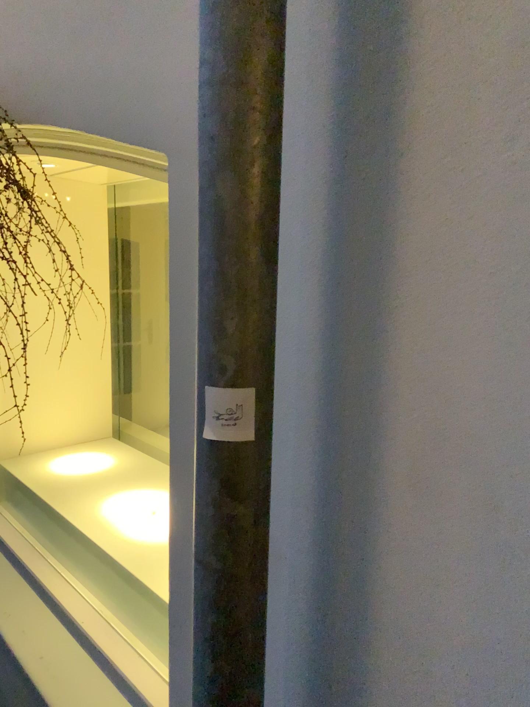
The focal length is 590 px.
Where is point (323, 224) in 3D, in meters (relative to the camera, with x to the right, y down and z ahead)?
(0.06, -0.13, 0.62)

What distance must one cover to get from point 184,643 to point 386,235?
0.72 metres

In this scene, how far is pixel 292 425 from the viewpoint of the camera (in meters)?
0.69

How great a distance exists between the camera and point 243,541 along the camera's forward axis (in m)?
0.55

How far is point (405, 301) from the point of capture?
0.56 metres

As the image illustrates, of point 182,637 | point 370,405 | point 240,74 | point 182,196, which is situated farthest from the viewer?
point 182,637

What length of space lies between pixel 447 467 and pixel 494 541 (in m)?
0.07

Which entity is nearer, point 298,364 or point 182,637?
point 298,364

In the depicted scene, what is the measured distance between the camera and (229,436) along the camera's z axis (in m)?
0.54

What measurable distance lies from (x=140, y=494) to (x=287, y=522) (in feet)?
4.31

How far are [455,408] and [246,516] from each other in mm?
216

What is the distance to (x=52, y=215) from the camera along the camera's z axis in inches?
48.9

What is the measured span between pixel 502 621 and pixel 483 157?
1.30ft

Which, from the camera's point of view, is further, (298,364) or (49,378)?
(49,378)

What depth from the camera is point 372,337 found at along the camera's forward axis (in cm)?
59

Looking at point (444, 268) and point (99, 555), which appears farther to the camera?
point (99, 555)

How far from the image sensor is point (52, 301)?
3.87 ft

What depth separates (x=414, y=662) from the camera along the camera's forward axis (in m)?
0.58

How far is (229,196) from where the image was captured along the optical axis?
51 cm

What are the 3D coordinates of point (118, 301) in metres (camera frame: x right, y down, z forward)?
(-0.55, -0.17, 2.23)

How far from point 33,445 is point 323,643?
193 centimetres

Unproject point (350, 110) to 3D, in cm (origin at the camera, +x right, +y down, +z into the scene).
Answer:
(9, -24, 59)

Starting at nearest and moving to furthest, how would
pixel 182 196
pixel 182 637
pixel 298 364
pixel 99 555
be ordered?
pixel 298 364 < pixel 182 196 < pixel 182 637 < pixel 99 555
